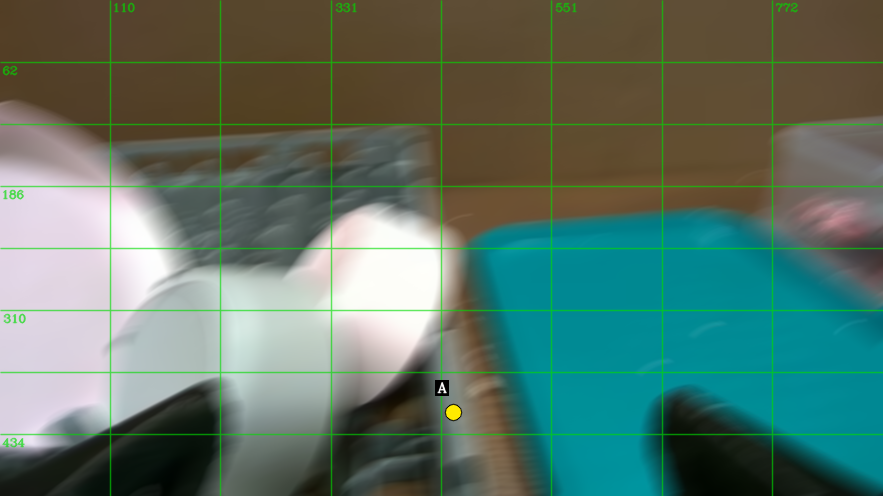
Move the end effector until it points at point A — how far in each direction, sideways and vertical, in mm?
right by 4 millimeters and down by 59 millimeters
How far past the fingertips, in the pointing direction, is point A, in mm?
55 millimeters
